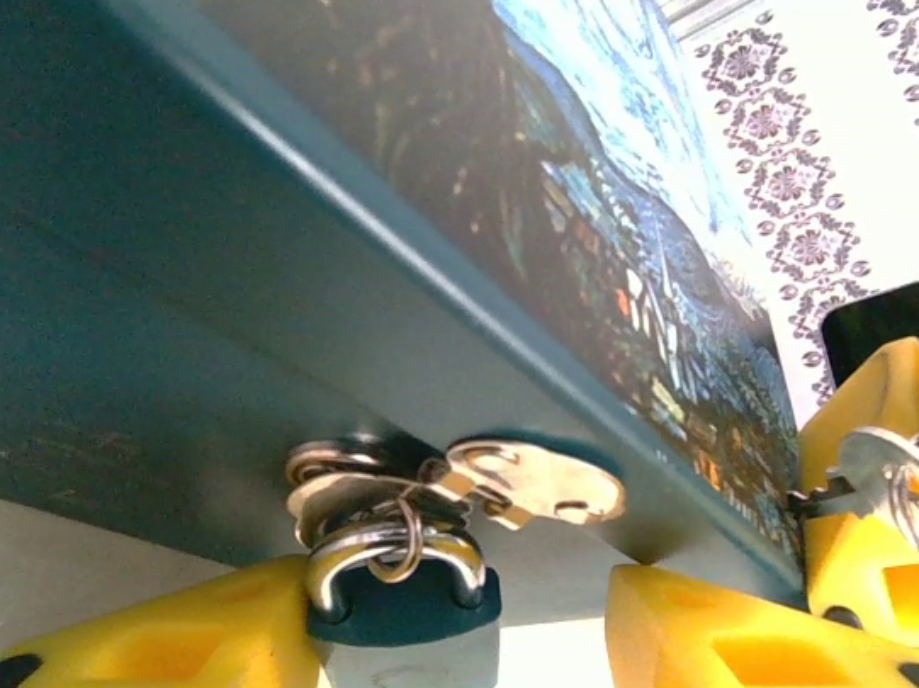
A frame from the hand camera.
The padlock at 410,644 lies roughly 1.5 cm from the fingertips.
